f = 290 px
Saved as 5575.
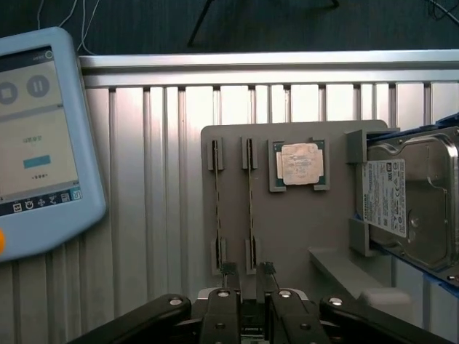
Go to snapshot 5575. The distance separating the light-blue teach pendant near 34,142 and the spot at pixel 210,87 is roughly 19.7 centimeters.
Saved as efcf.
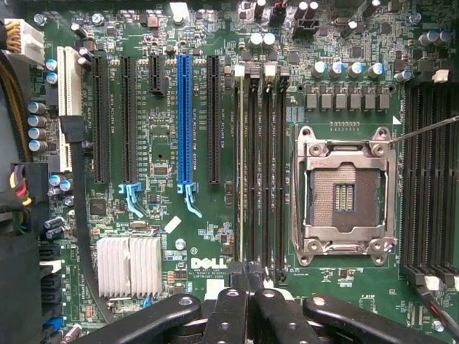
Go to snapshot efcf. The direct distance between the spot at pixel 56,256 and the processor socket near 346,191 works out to 22.2 centimeters.
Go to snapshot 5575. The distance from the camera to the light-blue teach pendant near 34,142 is 29.8 centimeters.
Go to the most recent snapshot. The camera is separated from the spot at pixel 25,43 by 18.7 centimeters.
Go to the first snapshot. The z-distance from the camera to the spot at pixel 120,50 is 115.0 centimeters.
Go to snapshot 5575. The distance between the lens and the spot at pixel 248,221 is 31.7 centimeters.
